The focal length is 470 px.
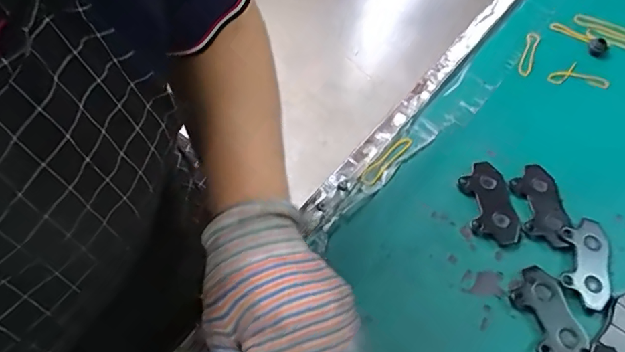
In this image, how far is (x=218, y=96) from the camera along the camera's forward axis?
0.319 metres

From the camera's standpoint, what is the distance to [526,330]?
349 millimetres

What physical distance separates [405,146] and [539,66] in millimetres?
181

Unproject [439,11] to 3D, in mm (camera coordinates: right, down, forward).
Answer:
(429, -558, 1598)

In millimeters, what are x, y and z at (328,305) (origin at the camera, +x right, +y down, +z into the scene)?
(8, 68, 248)

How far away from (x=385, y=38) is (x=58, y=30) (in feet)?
5.414

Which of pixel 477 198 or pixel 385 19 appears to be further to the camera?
pixel 385 19

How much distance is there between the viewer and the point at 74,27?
19.3 centimetres

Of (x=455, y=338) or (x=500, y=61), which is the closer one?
(x=455, y=338)

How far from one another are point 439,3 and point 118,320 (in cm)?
155.8

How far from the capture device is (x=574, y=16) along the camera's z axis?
514mm

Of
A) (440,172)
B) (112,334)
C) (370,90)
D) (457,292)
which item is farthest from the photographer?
(370,90)

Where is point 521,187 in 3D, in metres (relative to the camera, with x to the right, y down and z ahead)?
(0.178, 0.010, 0.402)

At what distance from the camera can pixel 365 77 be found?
4.563 feet

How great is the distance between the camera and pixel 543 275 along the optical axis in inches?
14.39

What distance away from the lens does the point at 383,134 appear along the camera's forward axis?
0.424 metres

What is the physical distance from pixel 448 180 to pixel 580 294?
0.132 metres

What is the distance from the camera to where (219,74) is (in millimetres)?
319

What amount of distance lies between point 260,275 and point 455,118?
276mm

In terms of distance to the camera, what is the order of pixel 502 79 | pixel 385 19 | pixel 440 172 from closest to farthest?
pixel 440 172 < pixel 502 79 < pixel 385 19

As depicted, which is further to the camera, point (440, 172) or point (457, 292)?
point (440, 172)

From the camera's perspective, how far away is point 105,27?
0.665 feet
